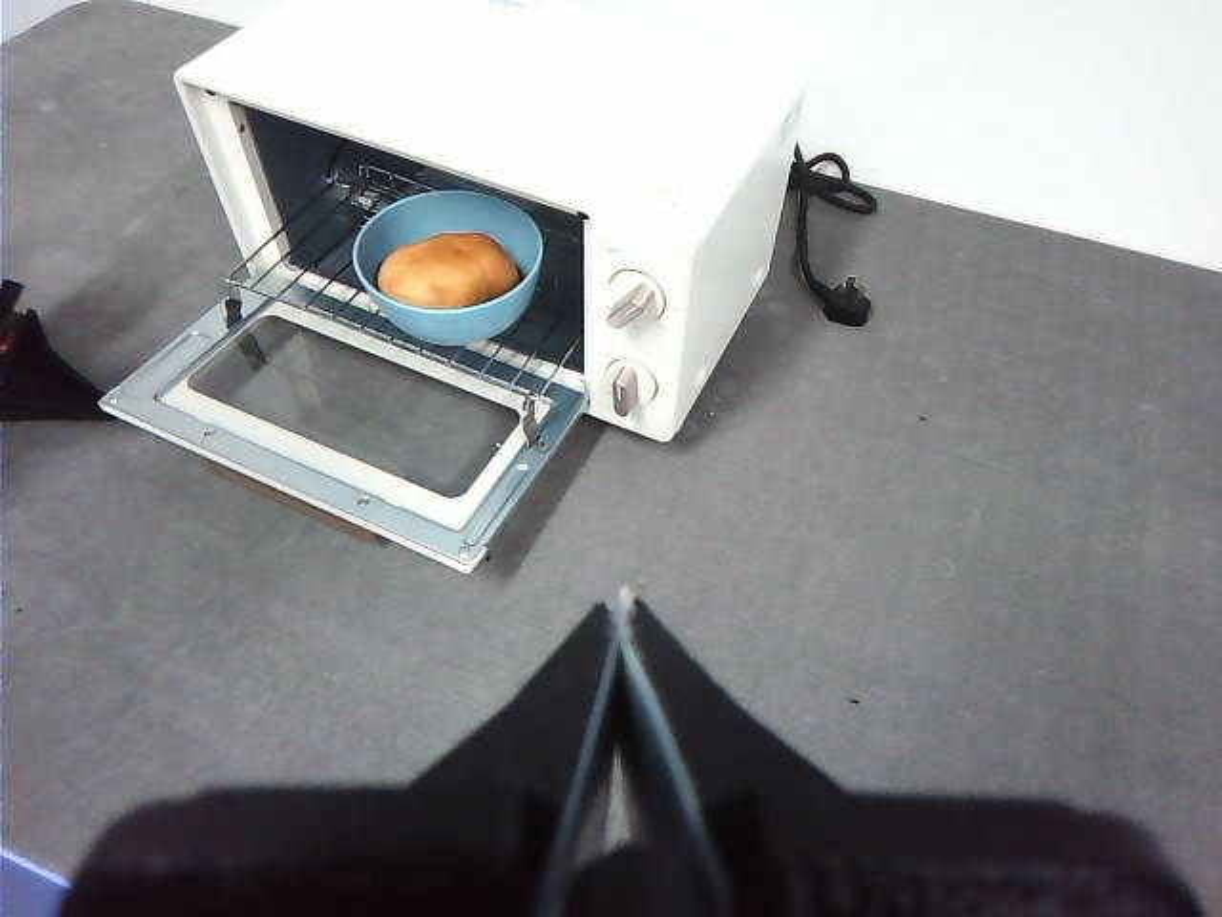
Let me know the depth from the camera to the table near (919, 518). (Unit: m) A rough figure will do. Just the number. 0.60
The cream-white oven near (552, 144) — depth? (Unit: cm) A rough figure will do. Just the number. 51
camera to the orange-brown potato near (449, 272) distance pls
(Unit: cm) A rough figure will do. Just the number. 53
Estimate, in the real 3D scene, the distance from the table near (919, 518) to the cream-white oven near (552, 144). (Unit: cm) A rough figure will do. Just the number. 35
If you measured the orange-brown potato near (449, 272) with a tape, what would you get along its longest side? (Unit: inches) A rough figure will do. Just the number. 3
